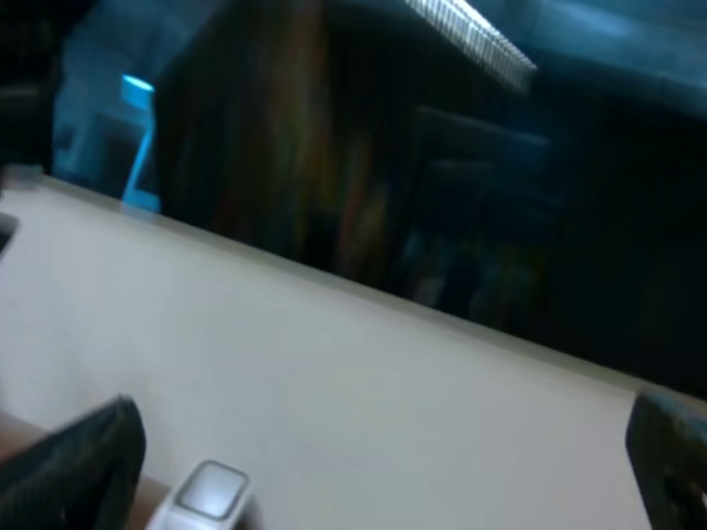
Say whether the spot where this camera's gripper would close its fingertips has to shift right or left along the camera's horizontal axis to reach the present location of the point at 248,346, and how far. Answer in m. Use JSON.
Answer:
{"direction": "left", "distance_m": 0.159}

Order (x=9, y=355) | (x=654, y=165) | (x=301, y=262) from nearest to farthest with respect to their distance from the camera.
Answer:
(x=654, y=165) < (x=301, y=262) < (x=9, y=355)

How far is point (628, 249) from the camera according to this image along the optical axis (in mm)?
631

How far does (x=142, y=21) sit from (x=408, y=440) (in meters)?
0.78

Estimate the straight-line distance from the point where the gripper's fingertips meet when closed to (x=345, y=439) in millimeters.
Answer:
622

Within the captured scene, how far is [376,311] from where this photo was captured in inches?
26.85

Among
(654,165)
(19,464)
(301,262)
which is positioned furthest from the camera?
(301,262)

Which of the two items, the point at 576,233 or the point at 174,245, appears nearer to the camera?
the point at 576,233

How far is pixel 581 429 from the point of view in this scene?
619 mm

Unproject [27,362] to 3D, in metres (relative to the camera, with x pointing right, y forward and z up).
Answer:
(-0.524, 0.790, -0.158)

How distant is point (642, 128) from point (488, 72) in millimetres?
220

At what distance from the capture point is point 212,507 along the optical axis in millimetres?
594

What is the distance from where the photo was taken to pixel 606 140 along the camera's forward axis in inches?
24.69

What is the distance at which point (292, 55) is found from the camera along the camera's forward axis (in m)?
0.72

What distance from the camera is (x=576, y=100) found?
0.63m

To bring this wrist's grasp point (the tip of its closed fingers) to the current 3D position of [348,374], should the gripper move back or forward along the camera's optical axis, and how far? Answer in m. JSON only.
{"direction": "forward", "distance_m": 0.589}

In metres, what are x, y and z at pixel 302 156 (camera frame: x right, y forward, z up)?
(-0.076, 0.733, 0.165)

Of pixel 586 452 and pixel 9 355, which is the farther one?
pixel 9 355

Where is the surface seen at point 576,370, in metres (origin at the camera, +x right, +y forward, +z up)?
(0.303, 0.632, -0.143)

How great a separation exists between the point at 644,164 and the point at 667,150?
0.03 m

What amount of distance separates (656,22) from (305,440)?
739 millimetres

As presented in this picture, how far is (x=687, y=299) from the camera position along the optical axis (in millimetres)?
617

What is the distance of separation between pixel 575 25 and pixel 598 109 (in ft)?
0.38

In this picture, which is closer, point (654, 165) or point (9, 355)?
point (654, 165)

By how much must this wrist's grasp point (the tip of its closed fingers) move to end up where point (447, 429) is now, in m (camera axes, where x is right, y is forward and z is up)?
(0.125, 0.558, -0.192)

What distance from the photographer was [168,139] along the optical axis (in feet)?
2.58

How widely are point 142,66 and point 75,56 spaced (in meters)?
0.13
